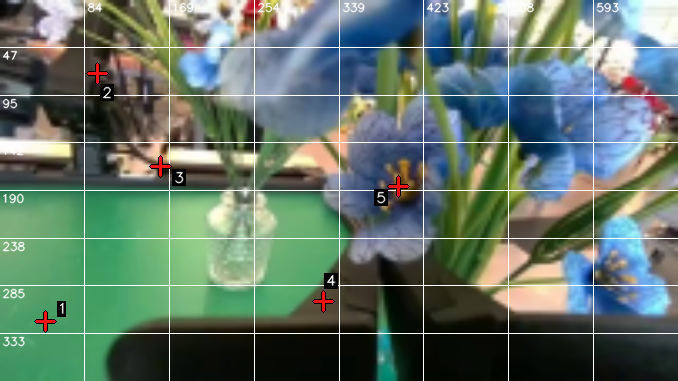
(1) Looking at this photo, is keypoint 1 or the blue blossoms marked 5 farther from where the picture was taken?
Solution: keypoint 1
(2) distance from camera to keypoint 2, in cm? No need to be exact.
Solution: about 44 cm
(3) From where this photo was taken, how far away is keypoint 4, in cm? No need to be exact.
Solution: about 6 cm
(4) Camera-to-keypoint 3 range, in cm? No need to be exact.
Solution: about 57 cm
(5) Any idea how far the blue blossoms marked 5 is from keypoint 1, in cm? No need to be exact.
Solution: about 36 cm
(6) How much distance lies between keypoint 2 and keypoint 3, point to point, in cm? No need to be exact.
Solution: about 17 cm
